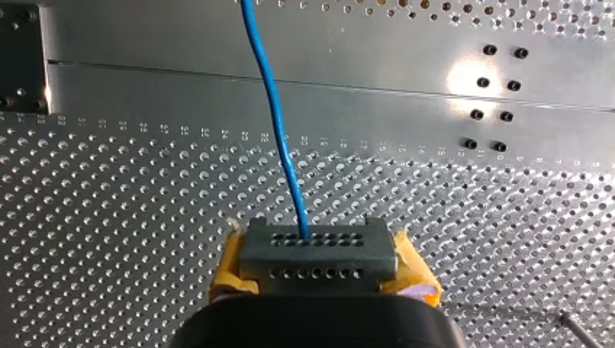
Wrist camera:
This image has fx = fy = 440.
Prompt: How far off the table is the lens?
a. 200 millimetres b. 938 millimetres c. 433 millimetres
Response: c

